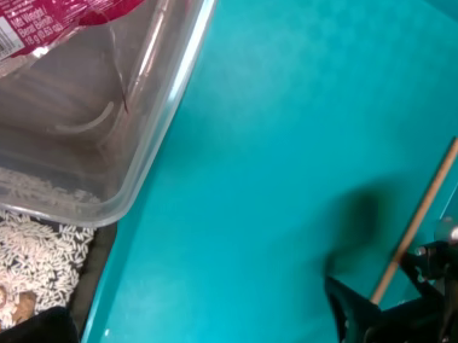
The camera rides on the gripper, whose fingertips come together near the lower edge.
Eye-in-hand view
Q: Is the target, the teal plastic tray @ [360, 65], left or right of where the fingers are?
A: right
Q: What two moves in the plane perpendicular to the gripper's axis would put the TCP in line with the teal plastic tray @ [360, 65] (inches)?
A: 3.0 inches right and 1.0 inches up
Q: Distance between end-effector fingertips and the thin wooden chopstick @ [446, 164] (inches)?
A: about 12.8 inches
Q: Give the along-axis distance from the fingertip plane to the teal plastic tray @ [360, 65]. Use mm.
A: about 249 millimetres
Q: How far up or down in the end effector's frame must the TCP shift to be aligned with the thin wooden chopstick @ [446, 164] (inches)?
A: 2.6 inches down
